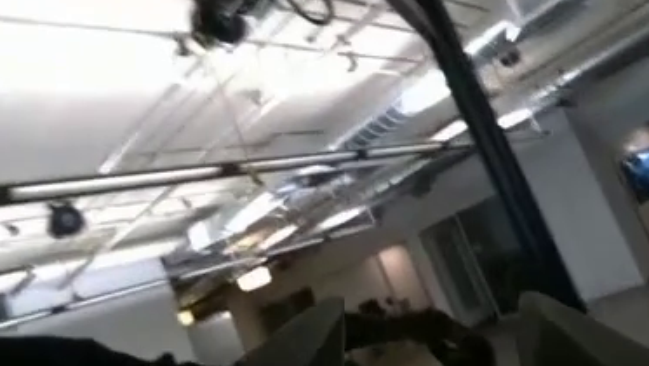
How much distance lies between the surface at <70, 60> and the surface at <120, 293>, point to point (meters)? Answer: 2.938 m
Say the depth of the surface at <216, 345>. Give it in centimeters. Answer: 532.5 cm
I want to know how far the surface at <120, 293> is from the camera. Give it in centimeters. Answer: 542.8 cm
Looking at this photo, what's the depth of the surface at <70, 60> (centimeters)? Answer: 309.7 cm
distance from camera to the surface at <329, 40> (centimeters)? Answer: 371.0 cm
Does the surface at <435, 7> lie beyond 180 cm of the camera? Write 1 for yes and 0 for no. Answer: 0
